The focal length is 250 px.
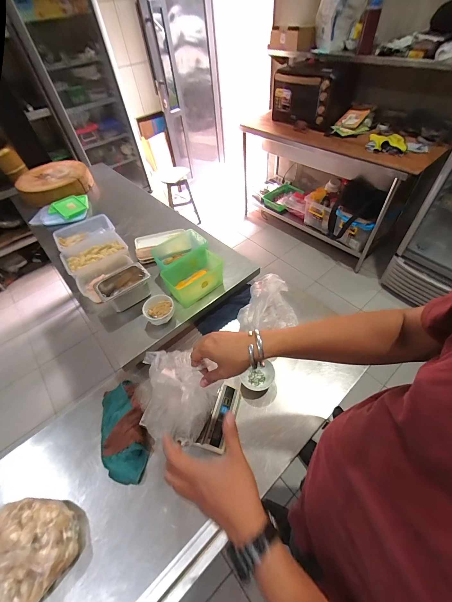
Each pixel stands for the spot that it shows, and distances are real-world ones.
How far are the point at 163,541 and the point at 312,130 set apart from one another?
204.9 centimetres

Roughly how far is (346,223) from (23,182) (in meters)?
1.985

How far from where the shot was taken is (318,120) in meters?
1.630

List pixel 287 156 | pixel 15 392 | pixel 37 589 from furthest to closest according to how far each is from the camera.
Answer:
pixel 287 156 → pixel 15 392 → pixel 37 589

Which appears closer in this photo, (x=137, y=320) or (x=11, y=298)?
(x=137, y=320)

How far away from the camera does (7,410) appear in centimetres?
151.5

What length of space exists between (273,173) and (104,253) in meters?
1.951

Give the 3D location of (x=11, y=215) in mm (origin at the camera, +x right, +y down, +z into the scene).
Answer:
(-1873, -744, 2217)

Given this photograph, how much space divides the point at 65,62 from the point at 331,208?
2.069 m

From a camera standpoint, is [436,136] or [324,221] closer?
[436,136]

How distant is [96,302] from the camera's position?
0.890 meters

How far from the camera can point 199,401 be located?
60.0 cm

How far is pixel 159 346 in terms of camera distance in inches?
32.93

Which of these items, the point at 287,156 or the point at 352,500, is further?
the point at 287,156

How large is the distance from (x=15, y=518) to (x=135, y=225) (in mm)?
1023

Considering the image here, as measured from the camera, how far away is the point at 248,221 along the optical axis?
8.017 feet

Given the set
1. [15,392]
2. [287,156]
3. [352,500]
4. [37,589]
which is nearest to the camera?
[352,500]

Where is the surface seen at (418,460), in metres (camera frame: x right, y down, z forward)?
(0.183, 0.152, 0.242)

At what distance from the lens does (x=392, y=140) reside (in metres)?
1.471

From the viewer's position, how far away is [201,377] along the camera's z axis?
1.611 ft

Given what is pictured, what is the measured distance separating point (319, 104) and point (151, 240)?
1.373 metres

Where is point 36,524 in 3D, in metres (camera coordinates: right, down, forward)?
(-0.416, 0.492, 0.558)

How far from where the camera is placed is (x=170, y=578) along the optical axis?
1.748ft
